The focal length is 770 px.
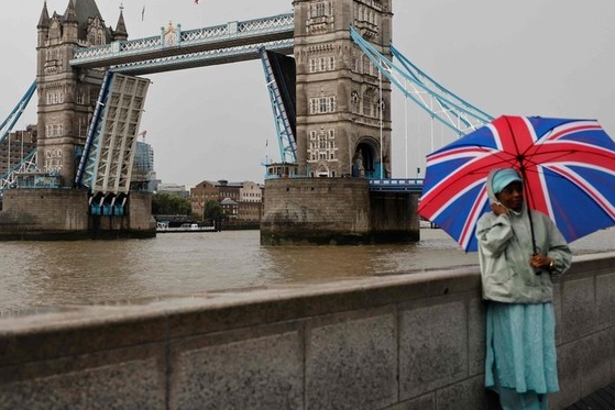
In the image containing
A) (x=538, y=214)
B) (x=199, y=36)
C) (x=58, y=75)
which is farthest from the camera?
(x=58, y=75)

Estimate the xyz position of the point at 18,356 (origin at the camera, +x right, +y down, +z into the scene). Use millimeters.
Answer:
(-723, 379, 1975)

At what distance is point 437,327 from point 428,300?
0.46 ft

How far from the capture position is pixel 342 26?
4286 cm

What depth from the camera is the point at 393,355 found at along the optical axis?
10.6 ft

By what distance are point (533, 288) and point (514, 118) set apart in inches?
33.3

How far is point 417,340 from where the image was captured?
338 cm

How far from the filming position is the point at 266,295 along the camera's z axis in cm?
273

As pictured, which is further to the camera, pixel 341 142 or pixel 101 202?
pixel 101 202

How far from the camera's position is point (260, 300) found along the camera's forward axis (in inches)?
103

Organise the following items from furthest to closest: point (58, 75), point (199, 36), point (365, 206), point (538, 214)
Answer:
point (58, 75) → point (199, 36) → point (365, 206) → point (538, 214)

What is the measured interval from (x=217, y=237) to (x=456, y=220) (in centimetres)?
5753

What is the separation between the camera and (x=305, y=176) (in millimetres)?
42522

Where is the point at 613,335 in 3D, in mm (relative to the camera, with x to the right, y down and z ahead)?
(2004, 858, 4987)

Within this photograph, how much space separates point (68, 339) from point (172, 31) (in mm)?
50411

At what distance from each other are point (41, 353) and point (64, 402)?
6.2 inches

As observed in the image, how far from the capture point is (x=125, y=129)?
182 feet

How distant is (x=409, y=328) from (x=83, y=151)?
182ft

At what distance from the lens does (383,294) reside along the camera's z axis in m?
3.17

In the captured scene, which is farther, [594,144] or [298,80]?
[298,80]

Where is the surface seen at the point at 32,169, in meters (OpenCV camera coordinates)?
(-21.71, -2.81, 61.86)

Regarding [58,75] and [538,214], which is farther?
[58,75]

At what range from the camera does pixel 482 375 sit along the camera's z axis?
379 centimetres
